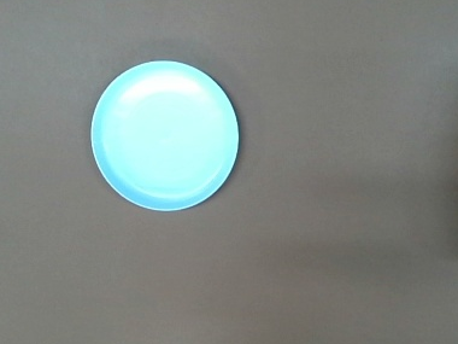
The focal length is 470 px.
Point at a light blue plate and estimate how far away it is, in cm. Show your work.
Position in the image: (164, 129)
Edge pixels: (165, 62), (165, 210)
Apparent span = 210 - 62 = 148 px
True span ~ 18.5 cm
Depth = focal length * true span / apparent span = 470 * 18.5 / 148 = 58.8 cm
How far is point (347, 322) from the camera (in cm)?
63.5
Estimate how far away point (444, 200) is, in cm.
59.8
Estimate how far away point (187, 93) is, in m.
0.58
